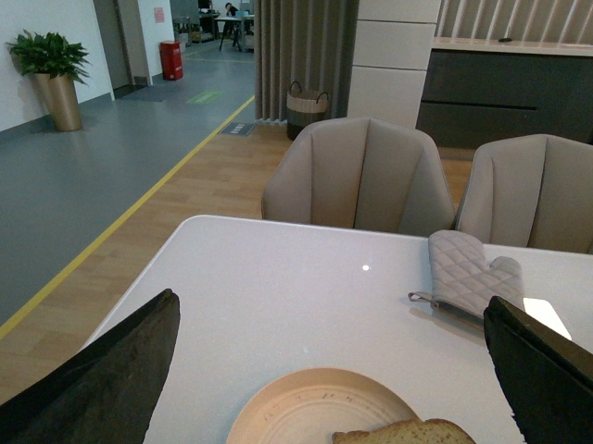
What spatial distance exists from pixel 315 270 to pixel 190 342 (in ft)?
0.847

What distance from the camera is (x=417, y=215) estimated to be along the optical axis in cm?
85.4

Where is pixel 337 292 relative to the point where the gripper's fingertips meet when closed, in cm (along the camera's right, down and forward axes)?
(6.2, 9.0, 52.6)

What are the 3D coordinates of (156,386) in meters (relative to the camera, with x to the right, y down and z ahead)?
(-0.033, 0.038, 0.088)

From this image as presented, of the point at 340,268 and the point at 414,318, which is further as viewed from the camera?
the point at 340,268

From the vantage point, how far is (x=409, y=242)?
2.559 feet

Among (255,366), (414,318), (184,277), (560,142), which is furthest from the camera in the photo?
(560,142)

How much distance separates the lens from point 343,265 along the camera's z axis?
0.698 meters

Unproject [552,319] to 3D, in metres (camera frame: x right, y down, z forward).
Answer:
(0.403, 0.145, 0.575)

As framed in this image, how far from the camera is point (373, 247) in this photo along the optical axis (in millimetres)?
765

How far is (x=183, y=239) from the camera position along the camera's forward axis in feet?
2.508

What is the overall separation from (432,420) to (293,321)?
0.240m

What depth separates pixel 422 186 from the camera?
0.830m

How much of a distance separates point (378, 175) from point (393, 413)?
560mm

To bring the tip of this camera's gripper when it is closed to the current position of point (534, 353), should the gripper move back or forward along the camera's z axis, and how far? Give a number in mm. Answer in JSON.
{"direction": "back", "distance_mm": 21}

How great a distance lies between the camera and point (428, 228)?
860 millimetres

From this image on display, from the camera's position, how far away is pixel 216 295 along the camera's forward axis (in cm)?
61.8

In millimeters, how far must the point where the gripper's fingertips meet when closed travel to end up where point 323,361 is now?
439

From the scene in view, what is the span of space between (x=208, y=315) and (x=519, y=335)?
1.769 ft

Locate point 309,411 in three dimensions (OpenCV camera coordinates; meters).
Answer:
(0.015, 0.215, 0.430)

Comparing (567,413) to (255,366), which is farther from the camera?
(255,366)

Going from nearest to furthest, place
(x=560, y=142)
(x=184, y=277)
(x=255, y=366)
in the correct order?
(x=255, y=366)
(x=184, y=277)
(x=560, y=142)

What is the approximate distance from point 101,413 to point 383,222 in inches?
34.13

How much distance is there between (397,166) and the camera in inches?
33.13

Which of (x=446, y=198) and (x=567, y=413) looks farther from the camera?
(x=446, y=198)

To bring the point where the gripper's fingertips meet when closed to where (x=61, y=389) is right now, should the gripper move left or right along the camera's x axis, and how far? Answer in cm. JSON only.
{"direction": "left", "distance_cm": 5.0}

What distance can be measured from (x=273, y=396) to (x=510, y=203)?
0.710 m
